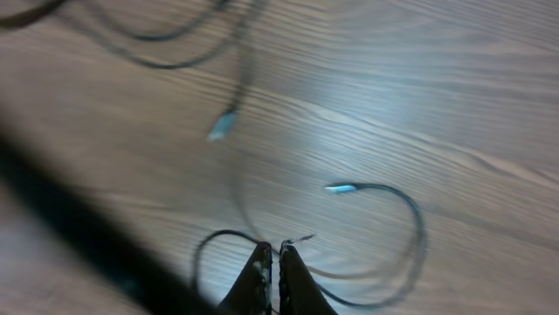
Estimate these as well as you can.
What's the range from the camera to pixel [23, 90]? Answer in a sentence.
It's 32.3 centimeters away.
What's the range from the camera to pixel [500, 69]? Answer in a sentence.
It's 30.2 centimeters away.
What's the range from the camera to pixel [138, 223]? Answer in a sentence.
It's 33.9 centimeters away.
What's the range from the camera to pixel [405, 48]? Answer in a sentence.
It's 30.3 centimeters away.
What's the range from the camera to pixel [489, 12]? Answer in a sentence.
It's 29.5 centimeters away.
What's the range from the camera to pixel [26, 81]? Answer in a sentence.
It's 32.2 centimeters away.
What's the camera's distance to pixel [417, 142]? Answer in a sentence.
It's roughly 31.5 centimeters from the lens.
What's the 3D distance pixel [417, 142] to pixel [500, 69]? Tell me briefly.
Estimated: 11.6 centimeters.
